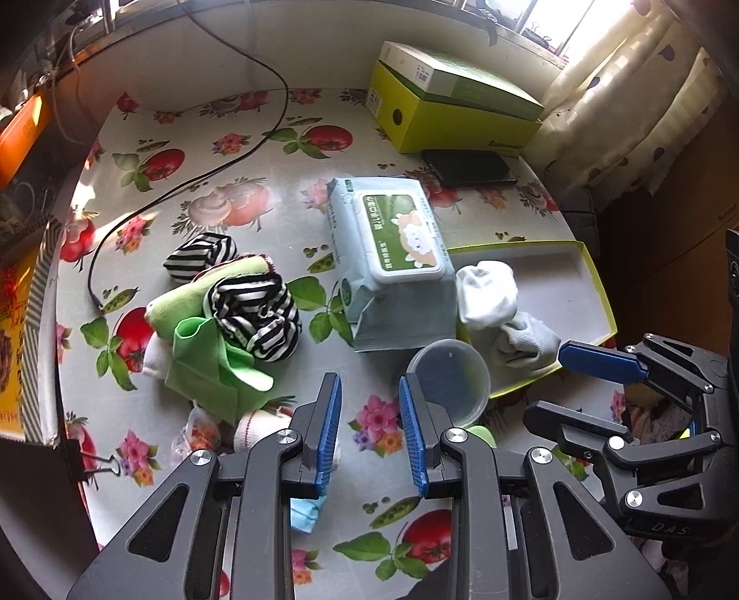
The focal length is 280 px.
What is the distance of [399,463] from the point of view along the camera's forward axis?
0.231m

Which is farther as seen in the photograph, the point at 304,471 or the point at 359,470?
the point at 359,470

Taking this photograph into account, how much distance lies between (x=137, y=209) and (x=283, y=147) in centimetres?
21.5

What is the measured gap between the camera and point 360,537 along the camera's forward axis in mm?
199

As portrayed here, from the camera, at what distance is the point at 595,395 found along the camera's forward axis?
0.974ft

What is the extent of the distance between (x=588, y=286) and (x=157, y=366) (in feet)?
1.824

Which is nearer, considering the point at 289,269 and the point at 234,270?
the point at 234,270

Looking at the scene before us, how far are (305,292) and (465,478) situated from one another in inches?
9.11

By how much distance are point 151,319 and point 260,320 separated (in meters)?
0.088

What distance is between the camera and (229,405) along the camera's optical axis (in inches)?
8.23

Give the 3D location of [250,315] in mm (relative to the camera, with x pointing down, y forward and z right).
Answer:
(4, 208, -91)

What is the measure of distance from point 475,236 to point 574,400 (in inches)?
10.13

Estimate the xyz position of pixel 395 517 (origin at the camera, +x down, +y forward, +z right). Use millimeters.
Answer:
(193, 211, 26)

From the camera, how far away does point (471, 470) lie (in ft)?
0.208

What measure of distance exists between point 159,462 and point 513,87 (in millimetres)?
680

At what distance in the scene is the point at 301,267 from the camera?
27.5 centimetres

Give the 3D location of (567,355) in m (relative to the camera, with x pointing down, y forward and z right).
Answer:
(0.028, 0.140, 0.122)

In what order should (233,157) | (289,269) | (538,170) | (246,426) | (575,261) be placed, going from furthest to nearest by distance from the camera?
(538,170) > (575,261) > (233,157) > (289,269) > (246,426)

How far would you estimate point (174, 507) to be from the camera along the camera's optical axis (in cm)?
4.9

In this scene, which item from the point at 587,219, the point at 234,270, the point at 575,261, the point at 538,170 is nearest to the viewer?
the point at 234,270

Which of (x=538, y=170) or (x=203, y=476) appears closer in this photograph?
(x=203, y=476)

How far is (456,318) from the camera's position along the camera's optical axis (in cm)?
24.8

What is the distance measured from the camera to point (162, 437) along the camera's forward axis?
19.3 centimetres
